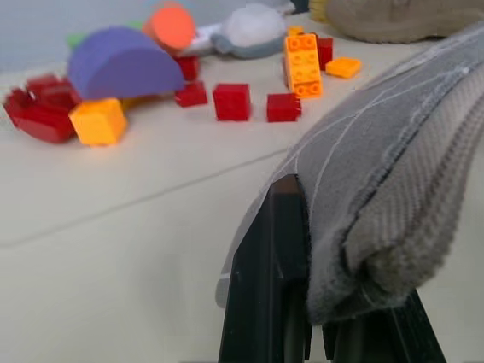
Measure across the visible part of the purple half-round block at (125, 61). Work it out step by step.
Actual span ≈ 9.2 cm
Endpoints: (68, 67), (172, 57)
Span in the image = sqrt((172 - 68)^2 + (67 - 57)^2) = 104 px
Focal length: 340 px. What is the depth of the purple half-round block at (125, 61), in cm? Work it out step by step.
Depth = focal length * actual span / span in the image = 340 * 9.2 / 104 = 30.1 cm
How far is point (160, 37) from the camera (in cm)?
35.3
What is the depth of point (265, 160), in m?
0.268
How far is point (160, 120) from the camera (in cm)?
33.3
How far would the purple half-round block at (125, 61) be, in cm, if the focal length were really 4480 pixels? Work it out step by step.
Depth = focal length * actual span / span in the image = 4480 * 9.2 / 104 = 396.3 cm
